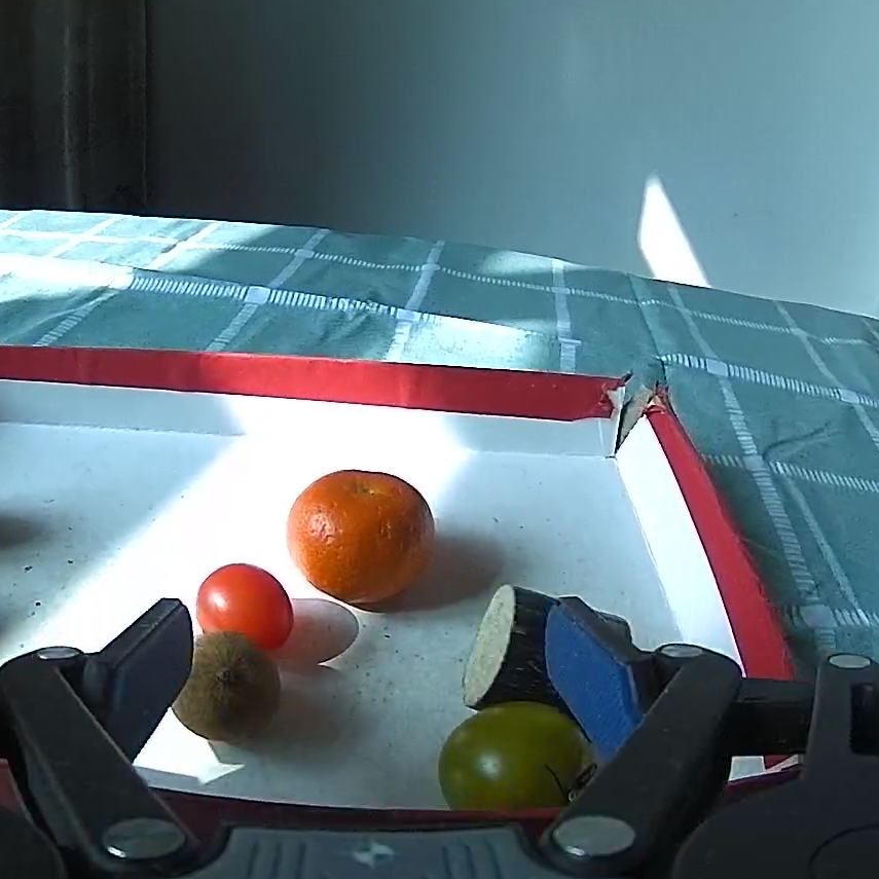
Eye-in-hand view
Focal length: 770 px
What's the depth of the red cherry tomato in this frame? Use cm. No need to be exact. Just the number.
Answer: 21
open gripper how much for the orange? Use cm. No need to be exact. Just the number.
Answer: 4
what depth is the orange at
Use cm. No need to be exact. Just the number.
Answer: 22
